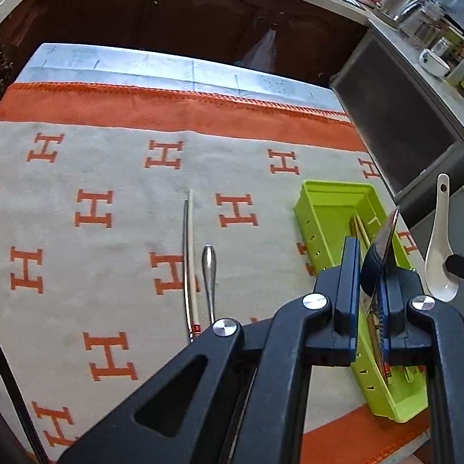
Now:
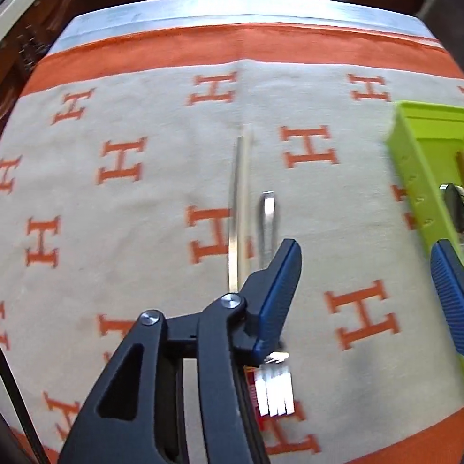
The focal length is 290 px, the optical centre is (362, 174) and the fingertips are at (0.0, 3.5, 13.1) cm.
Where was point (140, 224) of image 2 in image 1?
[112, 262]
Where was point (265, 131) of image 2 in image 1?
[204, 196]
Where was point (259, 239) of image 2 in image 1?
[204, 278]
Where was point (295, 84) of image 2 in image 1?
[227, 157]
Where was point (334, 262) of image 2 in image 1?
[255, 297]
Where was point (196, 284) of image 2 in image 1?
[159, 310]
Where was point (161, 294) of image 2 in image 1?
[134, 318]
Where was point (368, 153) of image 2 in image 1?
[280, 217]
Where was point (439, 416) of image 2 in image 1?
[342, 413]
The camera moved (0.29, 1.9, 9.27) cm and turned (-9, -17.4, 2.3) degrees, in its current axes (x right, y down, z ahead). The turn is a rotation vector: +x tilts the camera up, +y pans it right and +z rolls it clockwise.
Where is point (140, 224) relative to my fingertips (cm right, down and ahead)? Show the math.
In image 1: (112, 262)
Lens distortion: too large to triangulate
Estimated depth ~ 16.6 cm
Right of the camera ~ -16.5 cm
Down from the camera ~ 3.7 cm
Offset = (right, down, depth) - fingertips = (-16.5, 3.7, 16.6) - (0.0, 3.5, 13.1) = (-16.5, 0.2, 3.5) cm
Between the fingers? no
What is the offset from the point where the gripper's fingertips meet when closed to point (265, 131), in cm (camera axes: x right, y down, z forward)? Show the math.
In image 1: (204, 196)
Lens distortion: too large to triangulate
Estimated depth ~ 24.7 cm
Right of the camera ~ -8.7 cm
Down from the camera ~ -3.8 cm
Offset = (right, down, depth) - fingertips = (-8.7, -3.8, 24.7) - (0.0, 3.5, 13.1) = (-8.7, -7.3, 11.6) cm
Between the fingers? no
